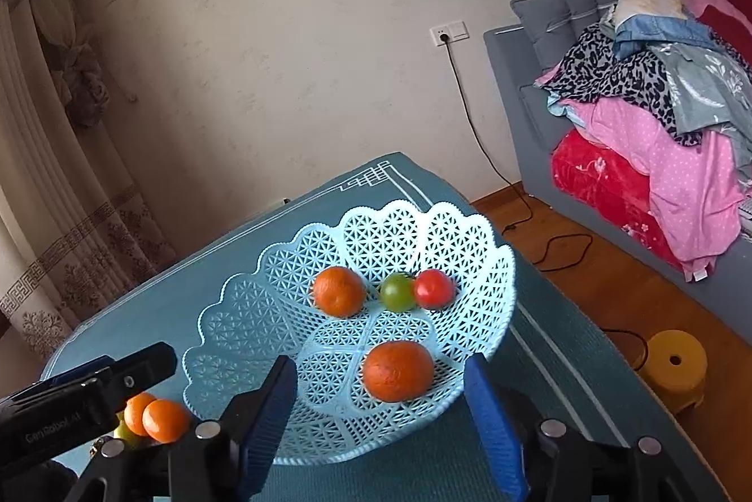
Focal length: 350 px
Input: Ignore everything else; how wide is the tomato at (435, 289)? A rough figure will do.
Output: 3 cm.
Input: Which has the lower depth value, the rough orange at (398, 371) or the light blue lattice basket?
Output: The rough orange.
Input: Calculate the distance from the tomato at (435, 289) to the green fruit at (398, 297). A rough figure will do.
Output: 3 cm.
